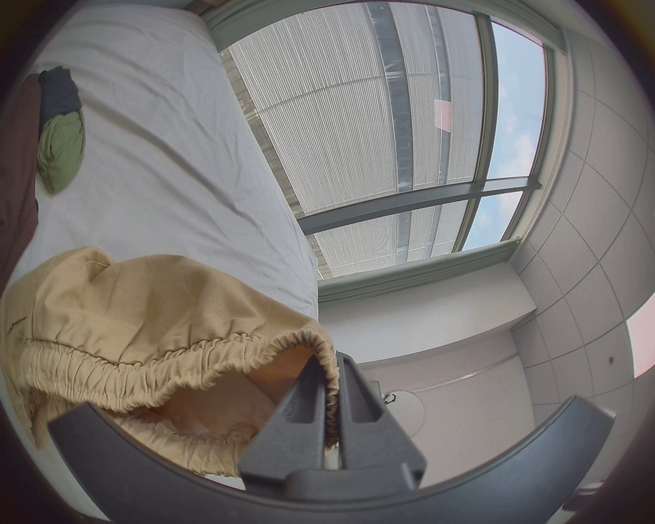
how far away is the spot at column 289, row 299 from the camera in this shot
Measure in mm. About 882 mm from the camera.
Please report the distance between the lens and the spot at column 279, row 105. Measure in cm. Around 80.2 cm.
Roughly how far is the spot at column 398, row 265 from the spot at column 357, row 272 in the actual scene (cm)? Estimated: 46.0 cm.
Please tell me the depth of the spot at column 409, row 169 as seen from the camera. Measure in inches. I'd say 46.7 in.
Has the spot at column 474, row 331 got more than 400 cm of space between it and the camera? no
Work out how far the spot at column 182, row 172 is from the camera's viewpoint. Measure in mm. It's 351 mm away.
